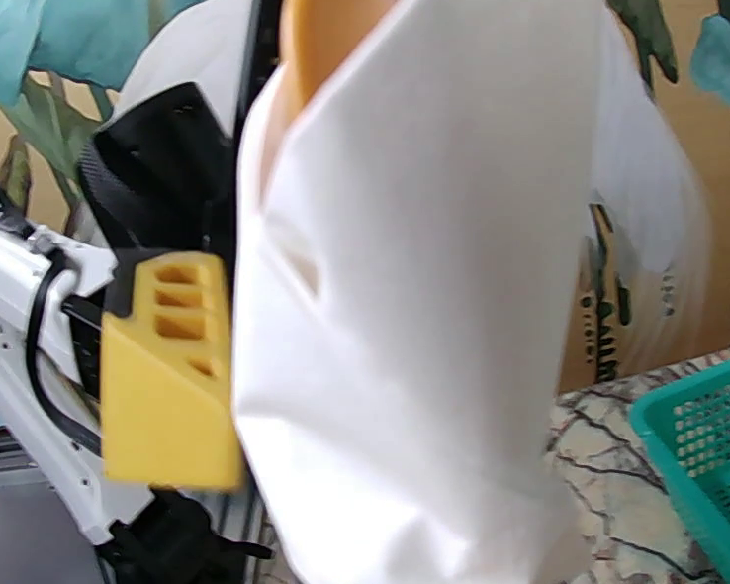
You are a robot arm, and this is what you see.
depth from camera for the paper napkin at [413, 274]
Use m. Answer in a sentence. Measured from the camera, the paper napkin at [413, 274] is 0.060 m away.
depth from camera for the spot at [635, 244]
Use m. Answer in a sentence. Measured from the camera, the spot at [635, 244] is 0.712 m away.
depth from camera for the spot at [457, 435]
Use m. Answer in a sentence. Measured from the camera, the spot at [457, 435] is 0.062 m away.
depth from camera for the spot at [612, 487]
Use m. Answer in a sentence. Measured from the camera, the spot at [612, 487] is 0.559 m away.
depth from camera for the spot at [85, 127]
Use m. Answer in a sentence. Measured from the camera, the spot at [85, 127] is 0.652 m away.
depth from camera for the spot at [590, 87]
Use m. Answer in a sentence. Measured from the camera, the spot at [590, 87] is 0.061 m away.
